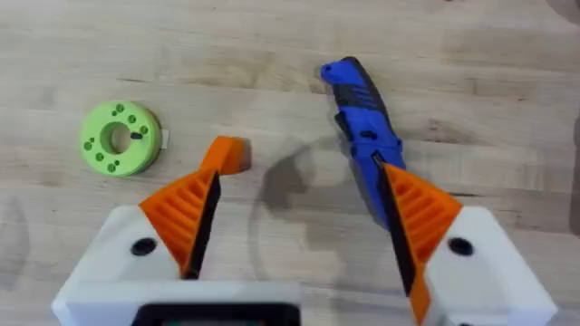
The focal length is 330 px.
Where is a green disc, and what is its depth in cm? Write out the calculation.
Pixel: (120, 137)
Edges: (91, 167), (149, 109)
Apparent size = sqrt((149 - 91)**2 + (167 - 109)**2) = 82 px
Actual size ~ 9.3 cm
Distance from the camera = focal length * actual size / apparent size = 330 * 9.3 / 82 = 37.4 cm
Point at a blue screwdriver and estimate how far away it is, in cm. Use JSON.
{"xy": [362, 136], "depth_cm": 35.2}
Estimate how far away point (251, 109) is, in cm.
39.4
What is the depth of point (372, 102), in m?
0.352
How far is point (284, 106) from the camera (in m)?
0.392
